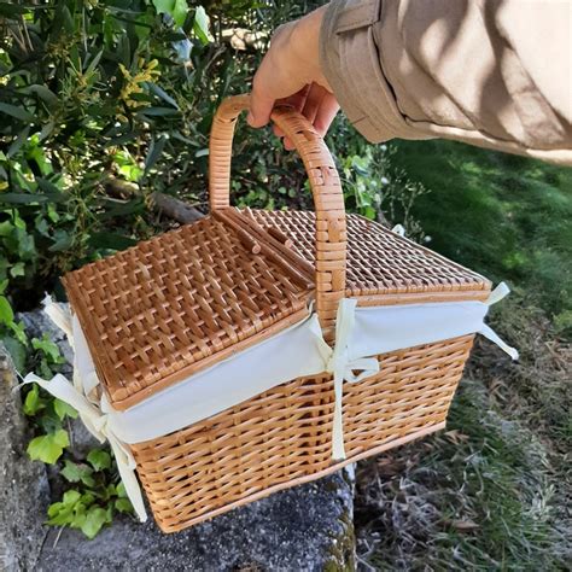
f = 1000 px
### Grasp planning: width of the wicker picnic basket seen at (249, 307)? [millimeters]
350

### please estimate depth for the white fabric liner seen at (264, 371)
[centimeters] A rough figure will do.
87

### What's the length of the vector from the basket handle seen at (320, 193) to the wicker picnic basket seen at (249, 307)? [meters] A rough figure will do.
0.12

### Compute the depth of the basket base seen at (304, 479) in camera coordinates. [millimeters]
981

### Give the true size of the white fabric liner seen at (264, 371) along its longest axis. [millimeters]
429

